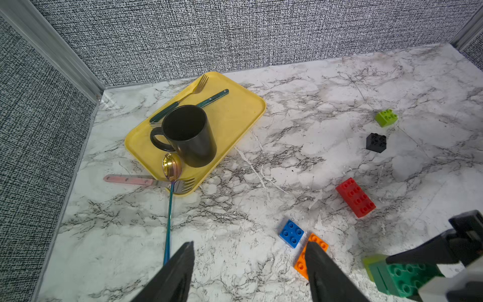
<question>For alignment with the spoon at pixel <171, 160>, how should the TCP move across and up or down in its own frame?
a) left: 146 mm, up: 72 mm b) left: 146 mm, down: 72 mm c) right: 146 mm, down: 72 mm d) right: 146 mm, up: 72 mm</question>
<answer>b</answer>
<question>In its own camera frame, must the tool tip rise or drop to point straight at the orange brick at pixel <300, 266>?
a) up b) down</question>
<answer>b</answer>
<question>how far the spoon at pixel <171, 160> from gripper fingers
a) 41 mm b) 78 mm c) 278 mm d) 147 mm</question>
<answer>c</answer>
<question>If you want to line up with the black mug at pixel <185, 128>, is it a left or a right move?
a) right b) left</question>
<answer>b</answer>
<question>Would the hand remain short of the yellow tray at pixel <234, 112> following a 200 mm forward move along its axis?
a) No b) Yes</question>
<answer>b</answer>
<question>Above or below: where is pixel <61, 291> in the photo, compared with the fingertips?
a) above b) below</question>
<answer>b</answer>
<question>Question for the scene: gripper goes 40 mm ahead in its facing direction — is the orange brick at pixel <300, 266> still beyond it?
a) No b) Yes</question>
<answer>b</answer>
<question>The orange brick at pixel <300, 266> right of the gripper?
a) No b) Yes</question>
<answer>b</answer>
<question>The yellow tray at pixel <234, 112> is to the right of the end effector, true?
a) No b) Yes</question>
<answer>a</answer>
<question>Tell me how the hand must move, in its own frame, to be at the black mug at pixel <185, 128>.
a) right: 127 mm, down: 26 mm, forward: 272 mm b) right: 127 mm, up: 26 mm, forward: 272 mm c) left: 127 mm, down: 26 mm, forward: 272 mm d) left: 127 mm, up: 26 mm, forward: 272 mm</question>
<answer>c</answer>
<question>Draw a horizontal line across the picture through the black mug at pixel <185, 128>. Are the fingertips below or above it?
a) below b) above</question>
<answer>a</answer>
